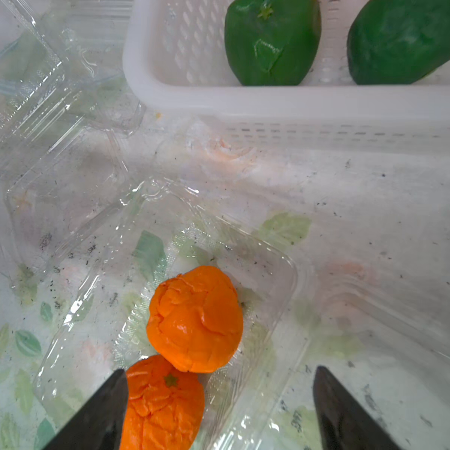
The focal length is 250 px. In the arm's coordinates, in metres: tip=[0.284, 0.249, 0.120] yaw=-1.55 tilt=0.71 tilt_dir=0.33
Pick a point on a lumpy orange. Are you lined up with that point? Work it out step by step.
Lumpy orange: at (196, 313)
Going straight down, the gripper lands at: (254, 334)
Error right in the image ≈ -0.031 m
Error up in the image ≈ 0.017 m
Image right, in the arm's axes = (cos(yaw), sin(yaw)) = (cos(-1.55), sin(-1.55)) = (0.021, -1.000)
Image up, in the arm's axes = (-sin(yaw), cos(yaw)) = (1.000, 0.021)
Move = error right · image right + error up · image up = -0.031 · (0.021, -1.000) + 0.017 · (1.000, 0.021) = (0.016, 0.031) m
Target = tip + move = (0.284, 0.249) + (0.016, 0.031) = (0.300, 0.280) m
Length of the move = √(0.016² + 0.031²) = 0.035 m
Lined up (within 0.02 m)? 0.035 ≥ 0.02, so no
